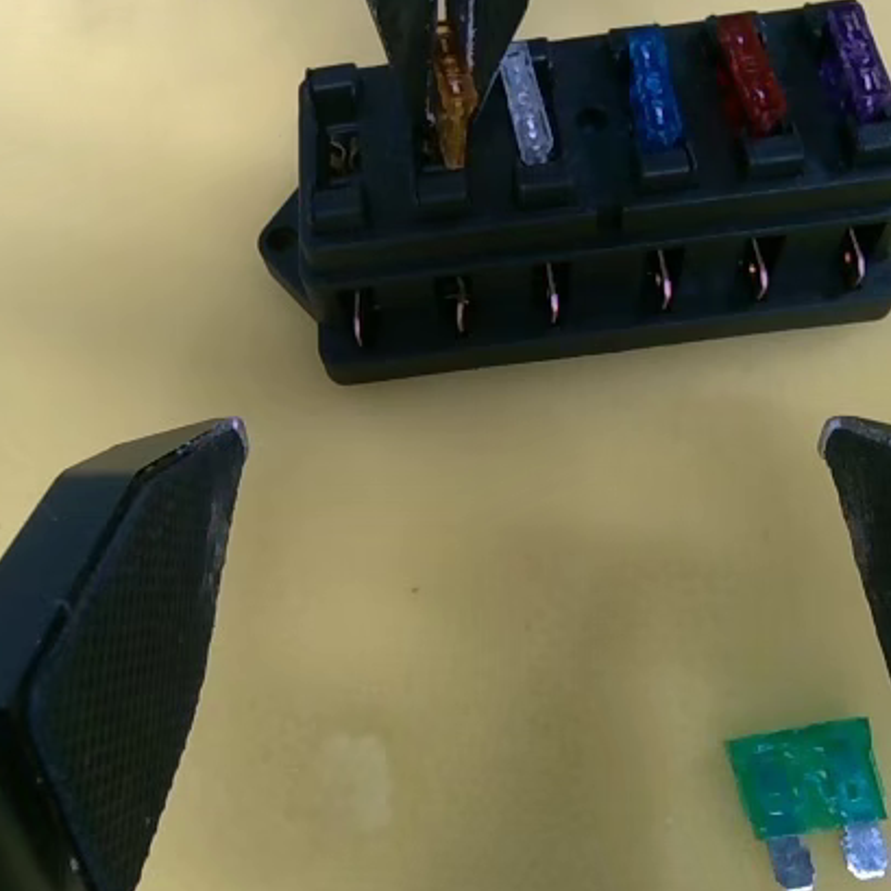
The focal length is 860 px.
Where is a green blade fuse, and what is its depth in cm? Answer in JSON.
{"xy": [807, 778], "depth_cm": 10.8}
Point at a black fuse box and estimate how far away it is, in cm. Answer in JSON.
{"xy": [613, 245], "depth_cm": 12.7}
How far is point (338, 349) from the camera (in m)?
0.14
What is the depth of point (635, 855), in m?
0.11
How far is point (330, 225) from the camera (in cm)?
12.4
